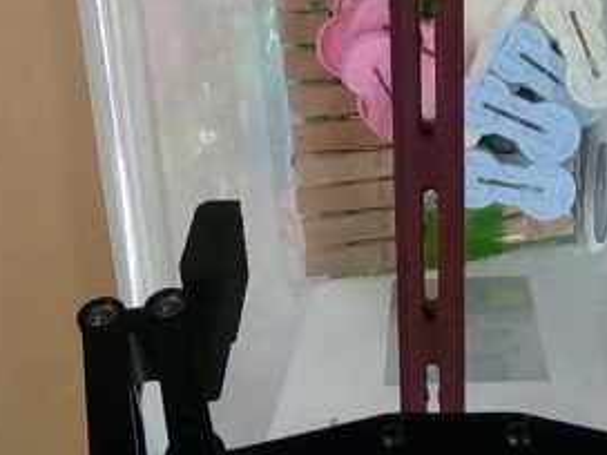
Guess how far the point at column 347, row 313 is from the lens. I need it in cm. 40.2 centimetres from the camera.
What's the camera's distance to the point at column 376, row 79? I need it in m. Maybe 0.342 metres.
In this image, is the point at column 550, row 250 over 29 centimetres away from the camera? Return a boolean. true
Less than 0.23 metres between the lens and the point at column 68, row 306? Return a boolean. false
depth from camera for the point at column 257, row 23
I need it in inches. It's about 14.6 inches away.
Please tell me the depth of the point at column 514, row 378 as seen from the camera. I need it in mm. It's roughly 331 millimetres from the lens.
